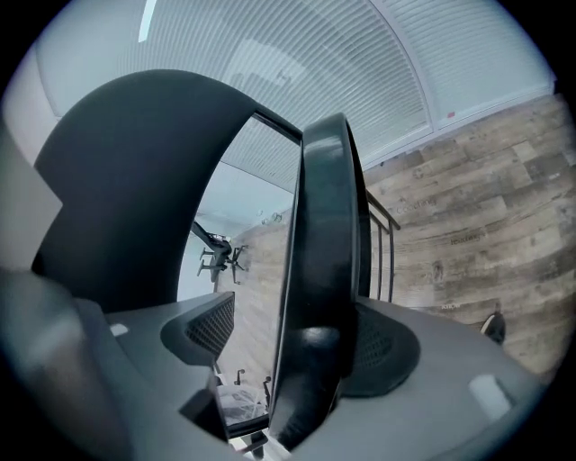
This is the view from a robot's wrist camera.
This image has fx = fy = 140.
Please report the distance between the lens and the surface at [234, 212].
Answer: ~5.6 feet.
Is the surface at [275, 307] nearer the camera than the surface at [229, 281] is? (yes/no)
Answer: Yes.
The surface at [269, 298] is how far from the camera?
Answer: ~4.7 feet.
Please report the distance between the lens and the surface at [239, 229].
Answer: ~7.9 feet.
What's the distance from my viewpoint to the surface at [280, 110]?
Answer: ~1.8 feet.
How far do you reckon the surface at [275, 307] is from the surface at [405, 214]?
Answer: ~4.5 feet.
